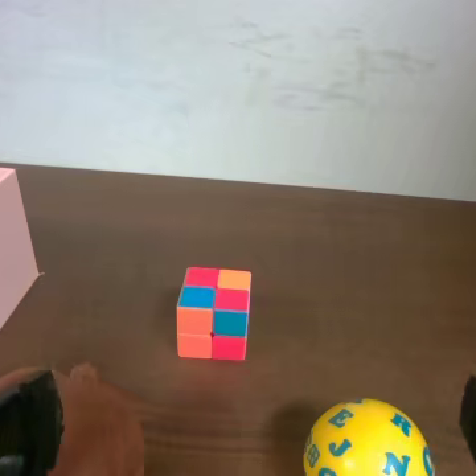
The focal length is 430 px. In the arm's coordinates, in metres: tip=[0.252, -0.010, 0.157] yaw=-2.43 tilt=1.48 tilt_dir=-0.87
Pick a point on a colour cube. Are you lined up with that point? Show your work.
Colour cube: at (213, 304)
Spot straight below the gripper: below the image
Offset right in the image ≈ -0.028 m
Offset up in the image ≈ 0.177 m
Image right, in the arm's axes = (cos(yaw), sin(yaw)) = (cos(-2.43), sin(-2.43)) = (-0.757, -0.653)
Image up, in the arm's axes = (-sin(yaw), cos(yaw)) = (0.653, -0.757)
Move = offset right × image right + offset up × image up = -0.028 × (-0.757, -0.653) + 0.177 × (0.653, -0.757) = (0.137, -0.116) m
Goal = tip + move = (0.252, -0.010) + (0.137, -0.116) = (0.389, -0.126) m
Distance to move = √(0.137² + (-0.116)²) = 0.180 m
Lined up (within 0.02 m)? 0.180 ≥ 0.02, so no
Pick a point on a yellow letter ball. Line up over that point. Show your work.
Yellow letter ball: at (366, 438)
Spot straight below the gripper: below the image
Offset right in the image ≈ 0.059 m
Offset up in the image ≈ 0.067 m
Image right, in the arm's axes = (cos(yaw), sin(yaw)) = (cos(-2.43), sin(-2.43)) = (-0.757, -0.653)
Image up, in the arm's axes = (-sin(yaw), cos(yaw)) = (0.653, -0.757)
Move = offset right × image right + offset up × image up = 0.059 × (-0.757, -0.653) + 0.067 × (0.653, -0.757) = (-0.001, -0.089) m
Goal = tip + move = (0.252, -0.010) + (-0.001, -0.089) = (0.251, -0.099) m
Distance to move = √((-0.001)² + (-0.089)²) = 0.089 m
Lined up to begin with (within 0.02 m)? 0.089 ≥ 0.02, so no
